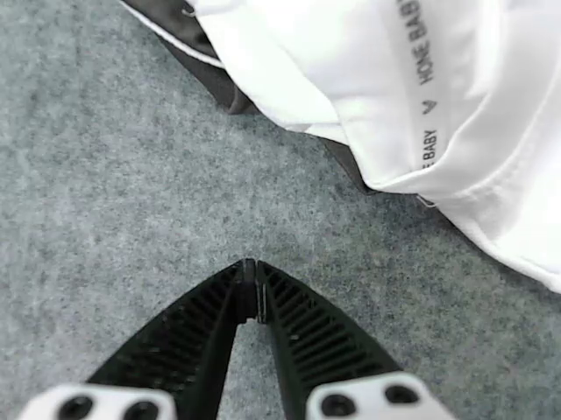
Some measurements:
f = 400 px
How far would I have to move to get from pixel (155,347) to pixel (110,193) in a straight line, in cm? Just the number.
6.9
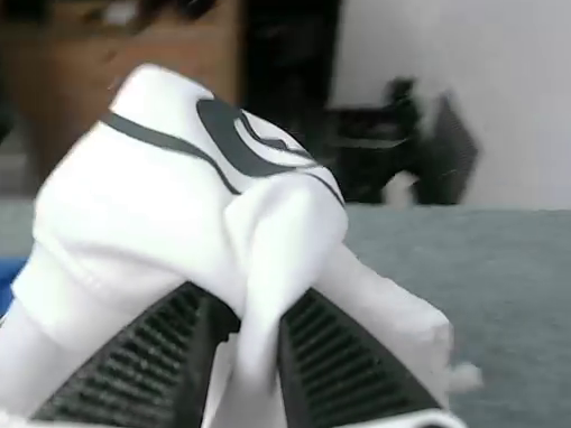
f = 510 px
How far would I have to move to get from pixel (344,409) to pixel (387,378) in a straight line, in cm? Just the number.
1.1
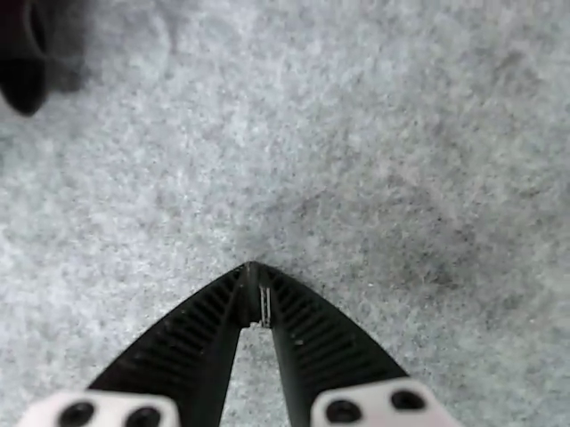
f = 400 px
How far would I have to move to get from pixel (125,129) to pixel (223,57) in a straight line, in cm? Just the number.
3.3
